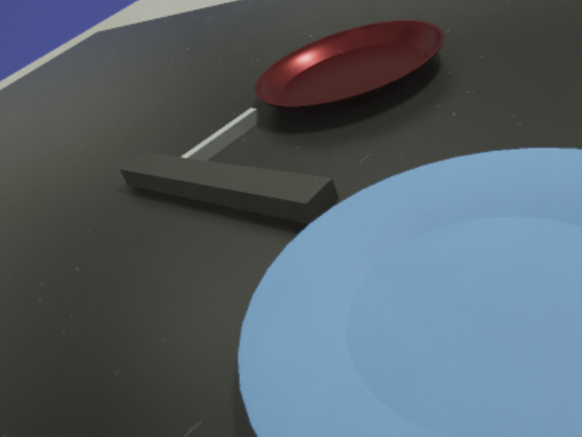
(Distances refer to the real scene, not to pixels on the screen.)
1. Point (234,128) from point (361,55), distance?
Roughly 16.7 cm.
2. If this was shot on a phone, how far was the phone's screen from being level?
Roughly 58°.
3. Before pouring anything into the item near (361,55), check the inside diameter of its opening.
Roughly 18.2 cm.
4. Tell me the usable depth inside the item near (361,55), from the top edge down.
Roughly 1.7 cm.
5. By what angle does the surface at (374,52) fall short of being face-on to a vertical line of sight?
Roughly 0°.
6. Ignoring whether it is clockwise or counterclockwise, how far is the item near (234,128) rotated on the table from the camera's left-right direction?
Roughly 46°.
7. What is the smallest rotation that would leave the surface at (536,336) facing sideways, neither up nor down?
Roughly 90°.
